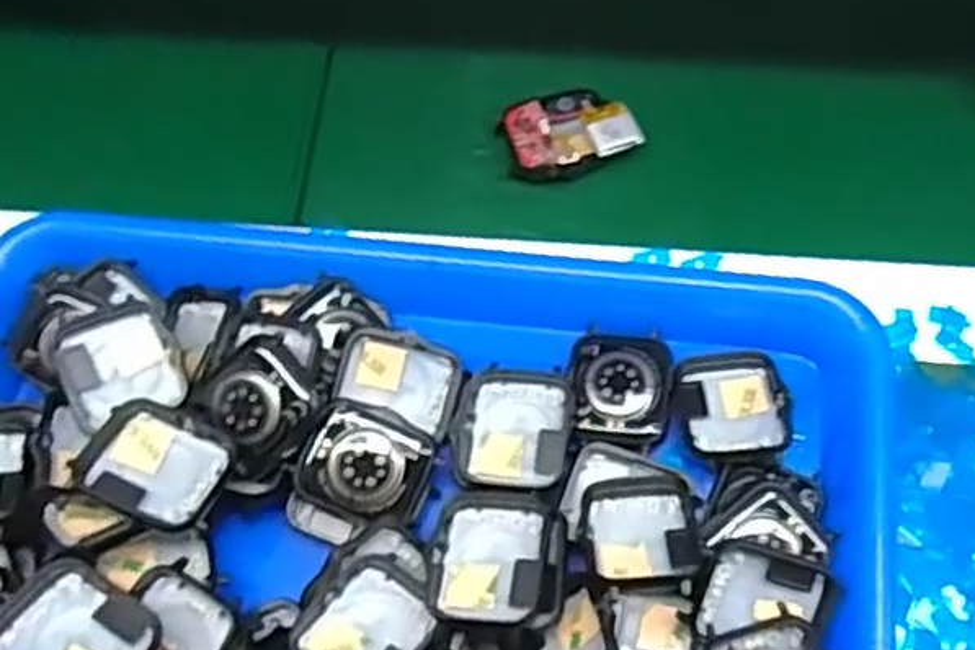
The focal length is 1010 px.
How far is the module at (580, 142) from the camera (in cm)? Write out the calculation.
Edges: (509, 159), (634, 114)
Physical size ≈ 5.5 cm
Size in the image = √((634 − 509)² + (159 − 114)²) = 133 px
Depth = focal length × physical size ÷ size in the image = 1010 × 5.5 ÷ 133 = 41.8 cm
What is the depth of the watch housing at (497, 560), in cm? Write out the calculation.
Edges: (497, 492), (497, 627)
Physical size ≈ 4.3 cm
Size in the image = 627 − 492 = 135 px
Depth = focal length × physical size ÷ size in the image = 1010 × 4.3 ÷ 135 = 32.2 cm
